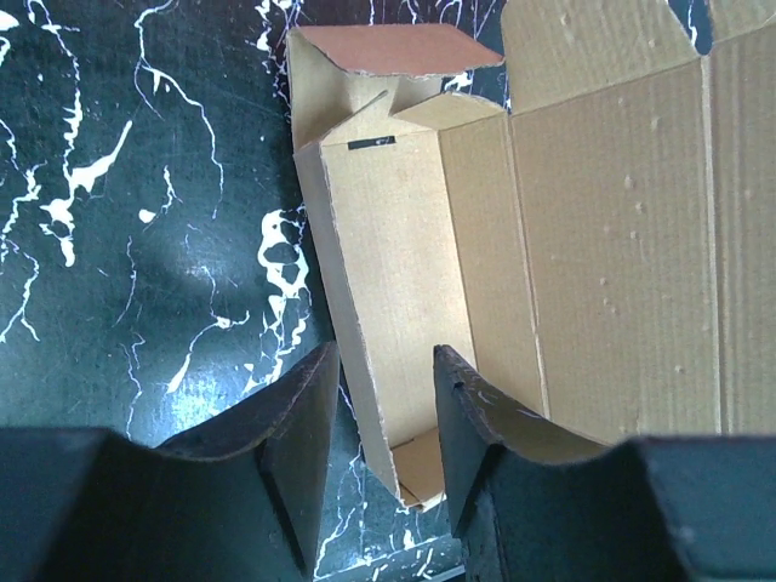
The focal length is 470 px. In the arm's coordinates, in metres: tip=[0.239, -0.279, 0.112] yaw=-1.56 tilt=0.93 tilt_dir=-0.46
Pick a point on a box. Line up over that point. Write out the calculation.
Box: at (580, 239)
Where the gripper would land: (278, 319)
Error right in the image ≈ 0.114 m
Error up in the image ≈ 0.042 m
Image right, in the arm's axes = (cos(yaw), sin(yaw)) = (cos(-1.56), sin(-1.56)) = (0.011, -1.000)
Image up, in the arm's axes = (-sin(yaw), cos(yaw)) = (1.000, 0.011)
Move = error right * image right + error up * image up = 0.114 * (0.011, -1.000) + 0.042 * (1.000, 0.011) = (0.043, -0.114) m
Goal = tip + move = (0.239, -0.279) + (0.043, -0.114) = (0.282, -0.393) m
Distance to move = sqrt(0.043^2 + (-0.114)^2) = 0.122 m
Lined up before the move (within 0.02 m)? 0.122 >= 0.02, so no
